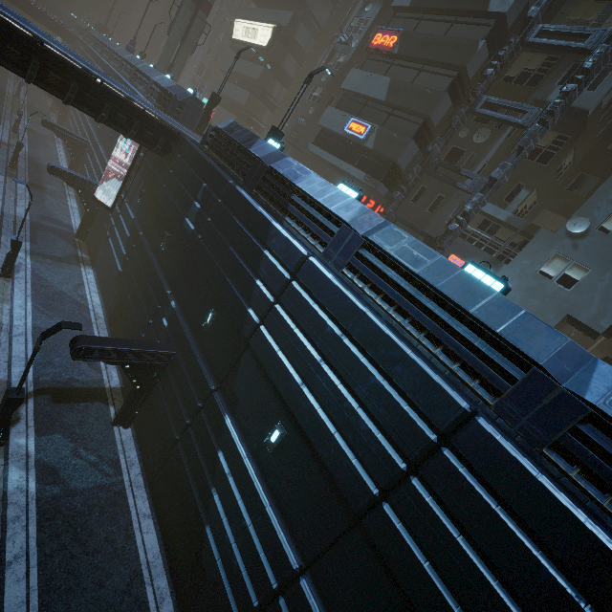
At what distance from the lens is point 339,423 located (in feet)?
25.2

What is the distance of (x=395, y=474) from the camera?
6.63m

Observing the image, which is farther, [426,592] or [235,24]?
[235,24]

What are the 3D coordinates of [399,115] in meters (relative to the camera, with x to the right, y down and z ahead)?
(6.15, -12.58, 20.17)

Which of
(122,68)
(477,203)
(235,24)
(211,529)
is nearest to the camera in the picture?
(211,529)

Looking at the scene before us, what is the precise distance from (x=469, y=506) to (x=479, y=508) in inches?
6.2

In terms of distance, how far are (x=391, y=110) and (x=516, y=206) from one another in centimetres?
1021

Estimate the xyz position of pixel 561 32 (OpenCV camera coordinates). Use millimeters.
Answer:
(13427, -14331, 16062)

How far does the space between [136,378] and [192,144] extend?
11.9 metres

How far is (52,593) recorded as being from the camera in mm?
9000

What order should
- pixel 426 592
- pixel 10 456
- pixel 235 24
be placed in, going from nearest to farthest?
1. pixel 426 592
2. pixel 10 456
3. pixel 235 24

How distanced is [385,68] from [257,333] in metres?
22.3

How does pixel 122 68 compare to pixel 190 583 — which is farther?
pixel 122 68

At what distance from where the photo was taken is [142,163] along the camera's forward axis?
788 inches

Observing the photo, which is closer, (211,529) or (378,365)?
(378,365)

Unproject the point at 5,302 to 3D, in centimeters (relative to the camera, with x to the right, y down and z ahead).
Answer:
(-1563, -17, 1590)

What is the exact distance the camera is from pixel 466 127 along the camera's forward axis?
1994 cm

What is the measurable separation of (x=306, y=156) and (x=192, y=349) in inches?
924

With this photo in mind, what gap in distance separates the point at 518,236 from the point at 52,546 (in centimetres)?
2494

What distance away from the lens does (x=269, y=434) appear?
9172 mm

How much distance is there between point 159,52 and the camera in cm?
6181

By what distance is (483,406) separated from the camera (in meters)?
6.22

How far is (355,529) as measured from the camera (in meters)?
7.17
